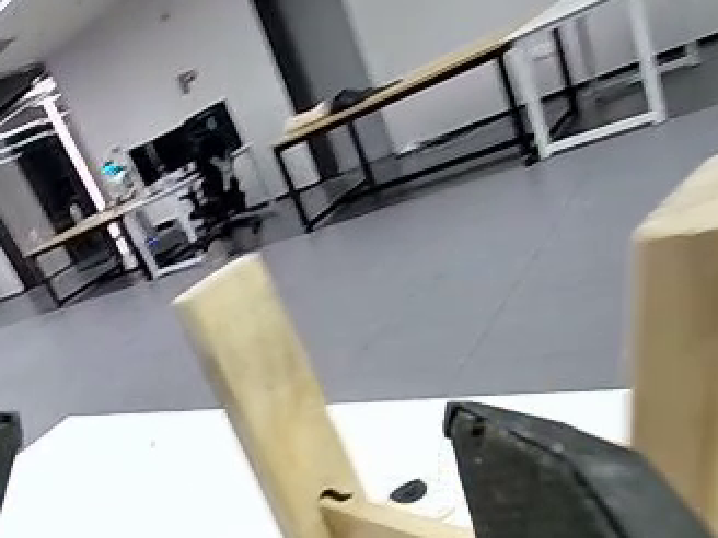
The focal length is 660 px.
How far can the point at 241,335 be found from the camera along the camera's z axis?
20.3 centimetres

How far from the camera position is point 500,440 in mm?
86

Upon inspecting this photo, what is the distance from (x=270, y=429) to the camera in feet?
0.675

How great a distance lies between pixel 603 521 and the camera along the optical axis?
0.065 meters

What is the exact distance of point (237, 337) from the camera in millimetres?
202
